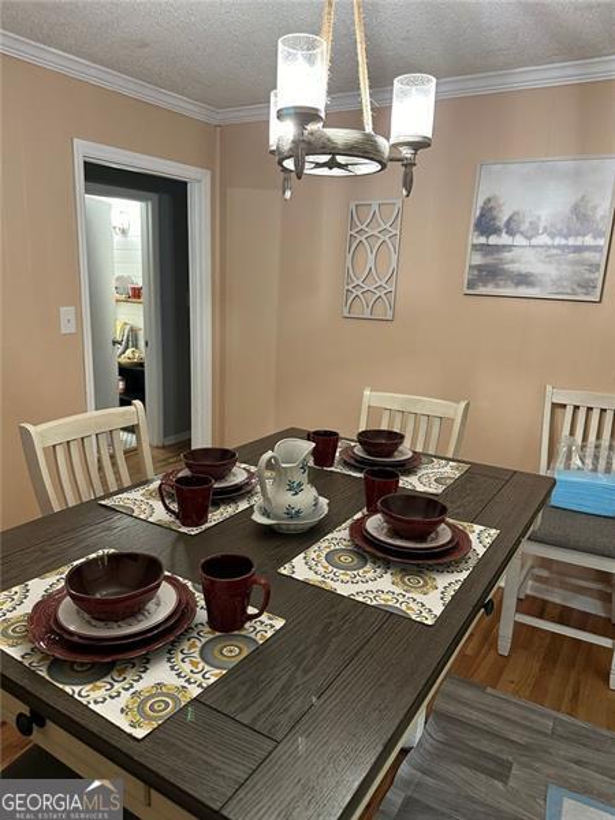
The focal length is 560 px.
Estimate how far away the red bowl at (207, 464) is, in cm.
154.6
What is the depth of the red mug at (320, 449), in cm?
175.8
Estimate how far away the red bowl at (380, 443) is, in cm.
181.9
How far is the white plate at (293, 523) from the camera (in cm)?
130.3
